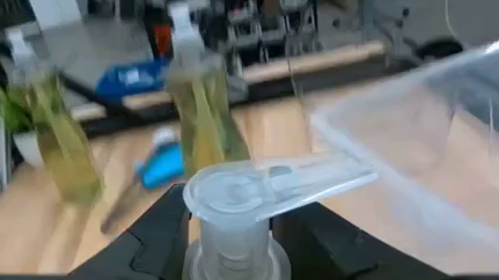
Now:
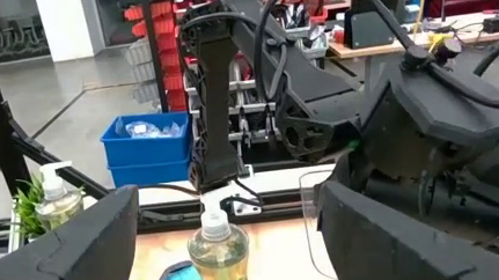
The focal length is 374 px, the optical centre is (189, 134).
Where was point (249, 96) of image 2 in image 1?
[240, 32]
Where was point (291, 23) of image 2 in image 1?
out of view
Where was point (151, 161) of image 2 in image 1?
hidden
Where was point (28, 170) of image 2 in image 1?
[5, 72]
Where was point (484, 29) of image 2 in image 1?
out of view
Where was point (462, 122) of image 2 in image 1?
out of view
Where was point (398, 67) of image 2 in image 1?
moved
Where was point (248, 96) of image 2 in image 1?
[239, 32]
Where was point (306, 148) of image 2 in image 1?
moved
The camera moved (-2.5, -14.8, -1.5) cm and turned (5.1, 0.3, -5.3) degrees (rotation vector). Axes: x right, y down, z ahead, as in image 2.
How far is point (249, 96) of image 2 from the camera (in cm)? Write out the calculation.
In image 1: (240, 32)
Lens distortion: small
Without the rotation = (240, 32) rotated by (-5.1, -0.3, 5.3) degrees = (245, 72)
Shift in y = 72 - 96 = -24 px
Pixels from centre = 72 - 134 = -62 px
Depth = (focal length * move down - pixels from centre * move ahead) / shift = (374 * (-14.8) - (-62) * (-1.5)) / (-24) = (-5535.2 - 93) / (-24) = -5628.2 / (-24) = 234.5 cm
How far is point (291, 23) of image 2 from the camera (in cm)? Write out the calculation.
In image 1: out of view, so can't triangulate
Estimated depth ~ 211.5 cm
